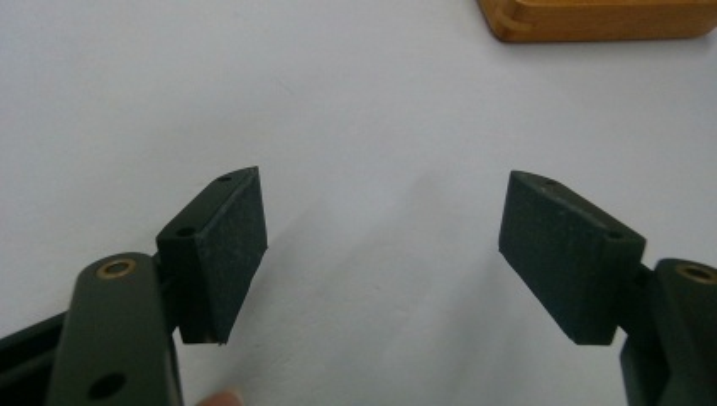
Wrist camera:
Give a pixel on the wooden board, and its distance along the optical axis in centimetres. Not visible? Then just say 'n/a'. Answer: column 594, row 19, 16.7cm
Estimate the distance that separates the spot at pixel column 697, row 70 and the spot at pixel column 433, row 173. Tell me briefly. Answer: Best guess: 15.7cm.
Has the spot at pixel column 415, row 146 got more than 8cm of space between it and the camera? Answer: yes
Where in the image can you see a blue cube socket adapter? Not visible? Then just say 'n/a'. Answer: n/a
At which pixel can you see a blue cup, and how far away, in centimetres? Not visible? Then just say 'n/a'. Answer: n/a
